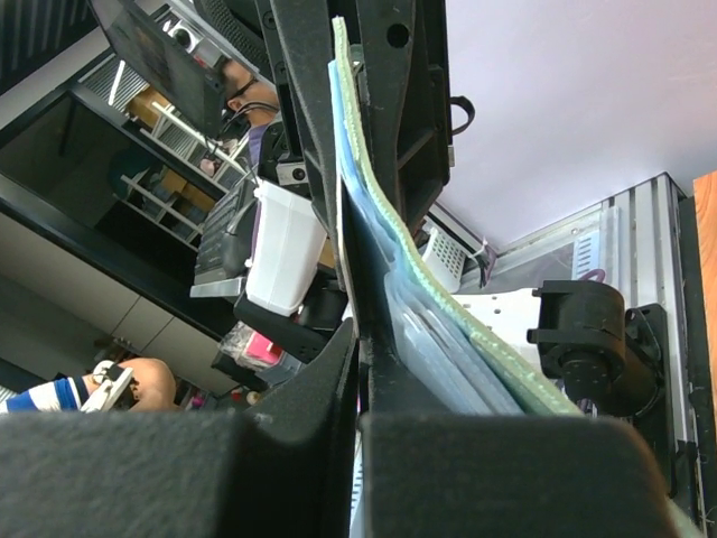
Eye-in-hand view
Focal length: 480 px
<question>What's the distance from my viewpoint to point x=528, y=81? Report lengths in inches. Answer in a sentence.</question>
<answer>From where the picture was taken, point x=528, y=81 is about 22.6 in away.</answer>
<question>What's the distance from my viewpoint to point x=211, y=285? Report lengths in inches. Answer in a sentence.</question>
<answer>From where the picture was taken, point x=211, y=285 is about 28.9 in away.</answer>
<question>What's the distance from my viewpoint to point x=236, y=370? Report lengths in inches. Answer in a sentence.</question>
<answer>From where the picture was taken, point x=236, y=370 is about 156.7 in away.</answer>
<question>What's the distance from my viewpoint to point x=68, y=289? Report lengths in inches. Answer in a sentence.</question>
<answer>From where the picture was taken, point x=68, y=289 is about 157.6 in away.</answer>
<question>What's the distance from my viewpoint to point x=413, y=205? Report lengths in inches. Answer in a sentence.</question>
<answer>From where the picture was taken, point x=413, y=205 is about 7.4 in away.</answer>
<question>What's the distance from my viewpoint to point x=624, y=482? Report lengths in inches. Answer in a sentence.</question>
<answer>From where the picture was taken, point x=624, y=482 is about 1.2 in away.</answer>
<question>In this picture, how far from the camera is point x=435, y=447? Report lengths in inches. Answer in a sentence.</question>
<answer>Point x=435, y=447 is at a depth of 1.3 in.</answer>
